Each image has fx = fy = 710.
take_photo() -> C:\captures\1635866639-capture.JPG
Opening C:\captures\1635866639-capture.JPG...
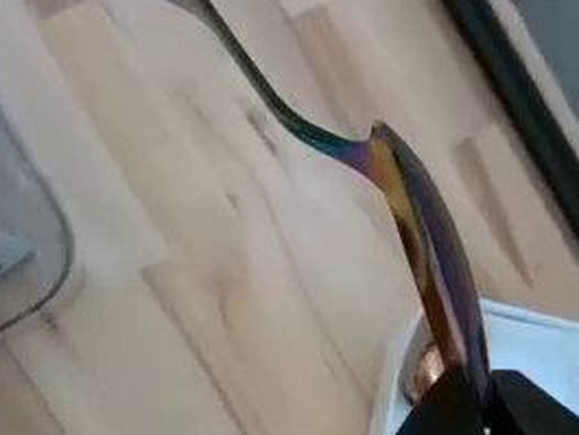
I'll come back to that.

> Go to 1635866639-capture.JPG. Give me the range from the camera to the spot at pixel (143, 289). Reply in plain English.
From the lens, the spot at pixel (143, 289) is about 41.7 cm away.
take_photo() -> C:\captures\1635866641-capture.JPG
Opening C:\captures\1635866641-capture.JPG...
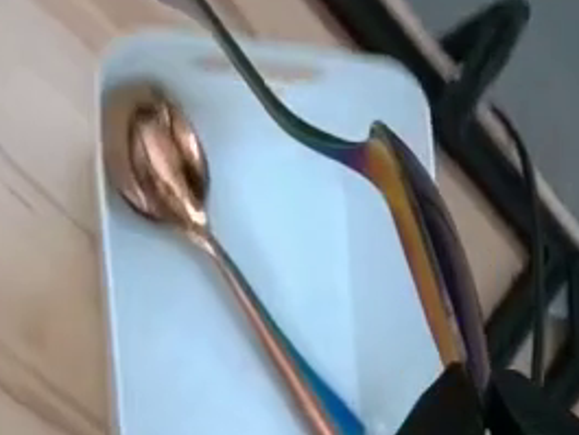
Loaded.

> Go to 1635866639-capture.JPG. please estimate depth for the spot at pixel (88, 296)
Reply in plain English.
The estimated depth of the spot at pixel (88, 296) from the camera is 41.3 cm.
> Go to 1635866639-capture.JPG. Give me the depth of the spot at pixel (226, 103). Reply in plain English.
From where the picture was taken, the spot at pixel (226, 103) is about 44.2 cm away.
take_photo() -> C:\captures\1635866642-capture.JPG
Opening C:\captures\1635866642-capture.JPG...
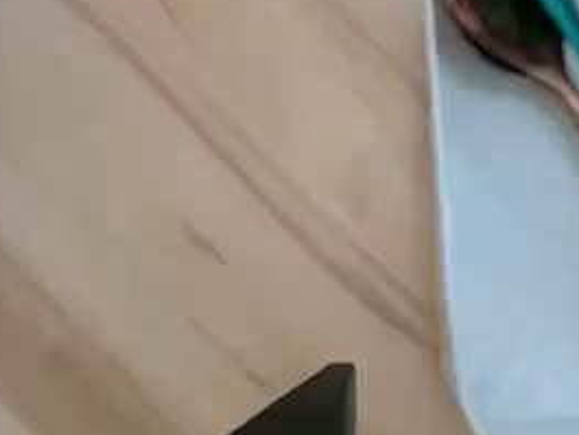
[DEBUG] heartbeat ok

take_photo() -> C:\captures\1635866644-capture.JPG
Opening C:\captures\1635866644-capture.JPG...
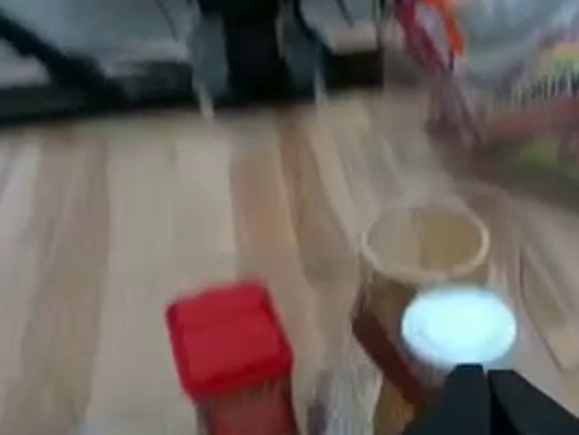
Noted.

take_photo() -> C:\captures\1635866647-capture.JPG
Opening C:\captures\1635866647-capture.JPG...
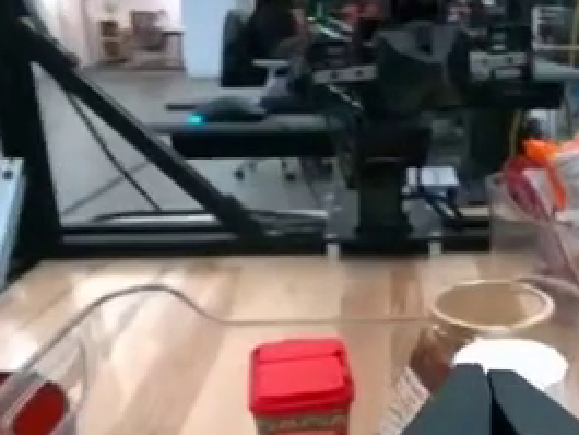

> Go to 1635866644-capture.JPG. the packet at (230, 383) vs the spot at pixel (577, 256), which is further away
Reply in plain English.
Looking at the packet at (230, 383) and the spot at pixel (577, 256), the one further back is the spot at pixel (577, 256).
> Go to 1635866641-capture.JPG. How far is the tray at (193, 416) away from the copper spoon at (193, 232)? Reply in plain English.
A straight line from the tray at (193, 416) to the copper spoon at (193, 232) would be 8.7 cm long.
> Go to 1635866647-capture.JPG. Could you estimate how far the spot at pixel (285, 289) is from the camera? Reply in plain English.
The distance between the lens and the spot at pixel (285, 289) is 67.3 cm.
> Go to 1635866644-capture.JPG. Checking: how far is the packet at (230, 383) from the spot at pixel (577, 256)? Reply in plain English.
A string stretched from the packet at (230, 383) to the spot at pixel (577, 256) would measure 28.6 cm.
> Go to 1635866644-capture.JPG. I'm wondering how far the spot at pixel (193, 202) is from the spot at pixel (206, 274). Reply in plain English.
Taking depth into account, the spot at pixel (206, 274) and the spot at pixel (193, 202) are 9.7 cm apart.
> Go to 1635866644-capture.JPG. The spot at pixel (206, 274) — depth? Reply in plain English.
The range from the camera to the spot at pixel (206, 274) is 49.9 cm.
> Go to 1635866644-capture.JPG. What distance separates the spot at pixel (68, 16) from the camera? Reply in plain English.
Along the camera's viewing axis, the spot at pixel (68, 16) is 116.7 cm out.
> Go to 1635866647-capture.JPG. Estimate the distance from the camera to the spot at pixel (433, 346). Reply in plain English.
The spot at pixel (433, 346) lies at roughly 29.8 cm from the camera.
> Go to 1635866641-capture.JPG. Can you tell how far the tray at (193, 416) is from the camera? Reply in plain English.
The tray at (193, 416) lies at roughly 34.4 cm from the camera.
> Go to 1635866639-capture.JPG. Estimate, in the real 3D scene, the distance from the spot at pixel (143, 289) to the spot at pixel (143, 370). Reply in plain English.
The distance separating the spot at pixel (143, 289) and the spot at pixel (143, 370) is roughly 4.5 cm.
